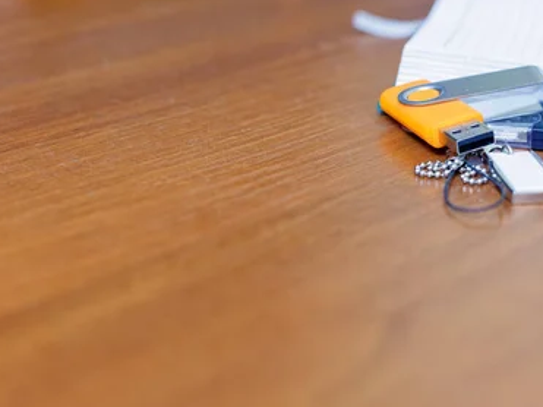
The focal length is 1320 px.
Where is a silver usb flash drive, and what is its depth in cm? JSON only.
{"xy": [526, 177], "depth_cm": 42.8}
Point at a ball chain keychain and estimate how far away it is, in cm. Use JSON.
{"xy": [466, 174], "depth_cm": 43.8}
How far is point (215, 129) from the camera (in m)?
0.480
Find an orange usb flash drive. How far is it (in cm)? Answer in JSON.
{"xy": [461, 116], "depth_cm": 45.3}
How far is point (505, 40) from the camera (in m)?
0.523
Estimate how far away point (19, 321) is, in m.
0.378
